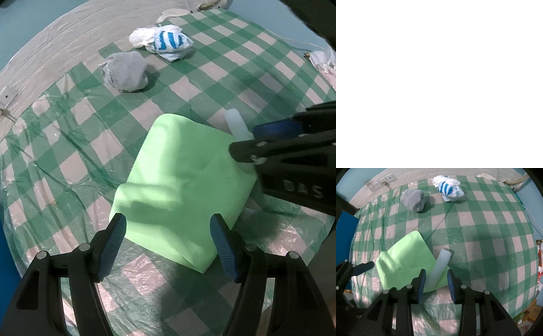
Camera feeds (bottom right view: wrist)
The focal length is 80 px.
Of the surface at (436, 217) and the desk @ (484, 235), the one farther from the camera is the surface at (436, 217).
From where the picture was taken, the surface at (407, 290) is about 7 centimeters away.
Looking through the camera, the surface at (406, 256) is about 15 centimeters away.
Of the surface at (378, 208) and the surface at (457, 317), the one in front from the camera's view is the surface at (457, 317).
The camera is separated from the surface at (379, 220) by 18 centimeters.
The Euclidean distance from the surface at (457, 317) to the desk @ (484, 235) measures 16 centimeters.
